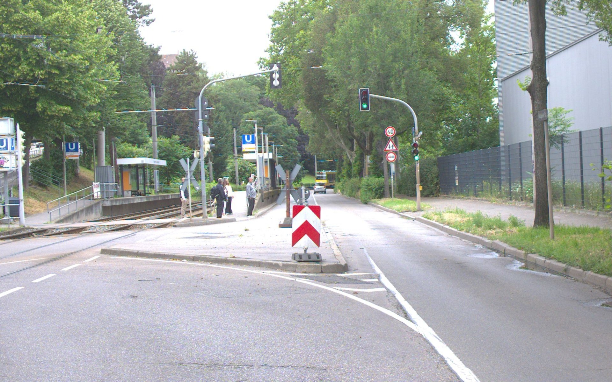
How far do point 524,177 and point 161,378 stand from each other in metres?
39.2

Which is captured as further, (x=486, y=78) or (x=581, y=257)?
(x=486, y=78)

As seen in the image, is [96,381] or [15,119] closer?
[96,381]

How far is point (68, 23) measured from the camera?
179ft

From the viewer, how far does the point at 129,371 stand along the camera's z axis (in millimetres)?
8918

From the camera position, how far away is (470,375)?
8.85 m

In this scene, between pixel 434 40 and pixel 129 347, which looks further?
pixel 434 40

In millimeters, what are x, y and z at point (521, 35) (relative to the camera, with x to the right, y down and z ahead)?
(13287, -9195, 66687)

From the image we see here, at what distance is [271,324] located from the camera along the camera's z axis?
12.0 metres

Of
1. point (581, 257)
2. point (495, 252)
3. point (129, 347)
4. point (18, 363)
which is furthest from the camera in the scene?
point (495, 252)

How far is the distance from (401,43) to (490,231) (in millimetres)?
35882

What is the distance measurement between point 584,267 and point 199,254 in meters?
7.45

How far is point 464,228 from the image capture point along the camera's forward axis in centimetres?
3191

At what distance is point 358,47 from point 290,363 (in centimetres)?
5611

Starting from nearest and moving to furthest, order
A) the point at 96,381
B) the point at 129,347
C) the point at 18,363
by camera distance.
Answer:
the point at 96,381 < the point at 18,363 < the point at 129,347

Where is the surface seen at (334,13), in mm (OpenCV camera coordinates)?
(2054, -11777, 74433)

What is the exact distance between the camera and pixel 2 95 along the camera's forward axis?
54.4 m

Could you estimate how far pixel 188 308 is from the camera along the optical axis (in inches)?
523

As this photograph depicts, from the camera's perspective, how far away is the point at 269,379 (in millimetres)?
8527

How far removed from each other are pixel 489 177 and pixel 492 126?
75.8 feet

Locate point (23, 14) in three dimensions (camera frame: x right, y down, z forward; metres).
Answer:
(-13.91, -8.51, 54.18)

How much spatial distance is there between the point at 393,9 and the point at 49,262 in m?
46.1

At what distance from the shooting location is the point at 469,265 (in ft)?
66.3
